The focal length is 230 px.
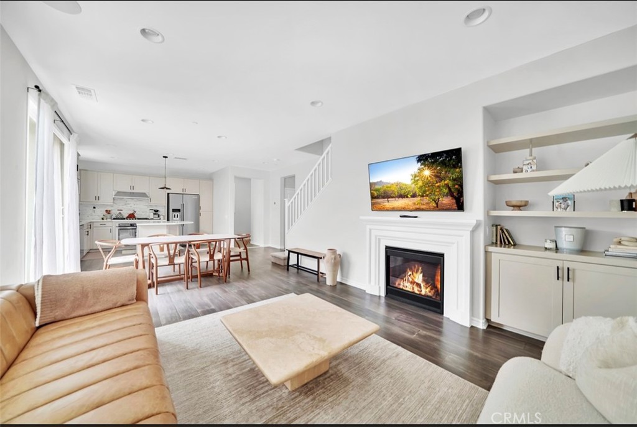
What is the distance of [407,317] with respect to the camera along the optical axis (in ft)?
9.12

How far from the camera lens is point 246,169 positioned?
24.9 ft

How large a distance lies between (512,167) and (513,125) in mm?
482

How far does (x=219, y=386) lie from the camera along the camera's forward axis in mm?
1673

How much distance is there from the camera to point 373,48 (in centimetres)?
204

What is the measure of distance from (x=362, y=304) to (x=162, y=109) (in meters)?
3.86

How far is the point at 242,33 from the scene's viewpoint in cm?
184

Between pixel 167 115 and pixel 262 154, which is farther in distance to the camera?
pixel 262 154

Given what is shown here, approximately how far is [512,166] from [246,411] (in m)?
3.48

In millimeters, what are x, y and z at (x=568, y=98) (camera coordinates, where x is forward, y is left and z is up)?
(2262, -2430, 1117)

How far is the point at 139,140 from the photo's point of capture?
15.3 feet

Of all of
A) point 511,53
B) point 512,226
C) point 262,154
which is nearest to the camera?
point 511,53

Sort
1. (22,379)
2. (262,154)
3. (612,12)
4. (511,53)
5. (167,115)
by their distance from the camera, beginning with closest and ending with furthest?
(22,379), (612,12), (511,53), (167,115), (262,154)

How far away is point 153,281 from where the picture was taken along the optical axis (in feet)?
12.7

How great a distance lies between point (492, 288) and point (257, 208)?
23.2 ft

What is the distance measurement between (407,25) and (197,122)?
3.29 metres

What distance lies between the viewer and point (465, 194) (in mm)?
2682

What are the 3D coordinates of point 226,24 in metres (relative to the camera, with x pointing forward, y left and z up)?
(1.76, 0.69, 1.42)

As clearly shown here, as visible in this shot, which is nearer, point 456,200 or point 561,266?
point 561,266

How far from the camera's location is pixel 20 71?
210 centimetres

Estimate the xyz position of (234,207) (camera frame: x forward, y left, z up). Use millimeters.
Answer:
(8383, 3009, 201)

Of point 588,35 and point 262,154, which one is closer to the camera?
point 588,35

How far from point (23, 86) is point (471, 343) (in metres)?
4.85
